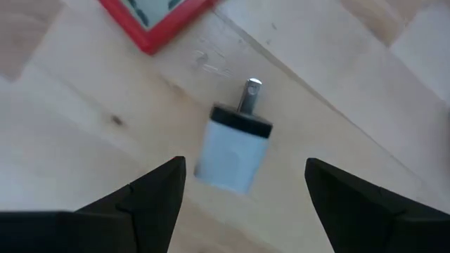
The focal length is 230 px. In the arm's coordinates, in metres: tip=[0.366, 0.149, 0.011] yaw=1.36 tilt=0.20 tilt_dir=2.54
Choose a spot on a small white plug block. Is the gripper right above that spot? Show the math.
Small white plug block: at (234, 146)
Where the gripper would land: (247, 166)
Offset right in the image ≈ -0.008 m
Offset up in the image ≈ 0.015 m
Image right, in the arm's axes = (cos(yaw), sin(yaw)) = (cos(1.36), sin(1.36)) = (0.209, 0.978)
Image up, in the arm's axes = (-sin(yaw), cos(yaw)) = (-0.978, 0.209)
Move = offset right · image right + offset up · image up = -0.008 · (0.209, 0.978) + 0.015 · (-0.978, 0.209) = (-0.016, -0.005) m
Target = tip + move = (0.366, 0.149) + (-0.016, -0.005) = (0.350, 0.144) m
Length of the move = √((-0.016)² + (-0.005)²) = 0.017 m
Lined up (within 0.02 m)? 0.017 < 0.02, so yes
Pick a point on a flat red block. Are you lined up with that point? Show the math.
Flat red block: at (158, 17)
Where the gripper would land: (247, 166)
Offset right in the image ≈ -0.040 m
Offset up in the image ≈ 0.067 m
Image right, in the arm's axes = (cos(yaw), sin(yaw)) = (cos(1.36), sin(1.36)) = (0.209, 0.978)
Image up, in the arm's axes = (-sin(yaw), cos(yaw)) = (-0.978, 0.209)
Move = offset right · image right + offset up · image up = -0.040 · (0.209, 0.978) + 0.067 · (-0.978, 0.209) = (-0.074, -0.025) m
Target = tip + move = (0.366, 0.149) + (-0.074, -0.025) = (0.292, 0.124) m
Length of the move = √((-0.074)² + (-0.025)²) = 0.078 m
Lined up (within 0.02 m)? 0.078 ≥ 0.02, so no
